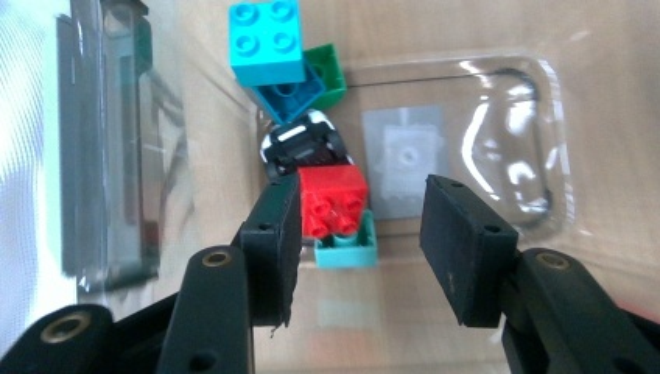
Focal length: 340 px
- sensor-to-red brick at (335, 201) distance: 16.6 cm
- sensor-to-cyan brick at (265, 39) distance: 14.9 cm
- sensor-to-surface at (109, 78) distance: 11.2 cm
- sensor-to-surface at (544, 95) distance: 21.7 cm
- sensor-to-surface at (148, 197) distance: 11.9 cm
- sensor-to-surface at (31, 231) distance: 20.3 cm
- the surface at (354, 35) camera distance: 22.7 cm
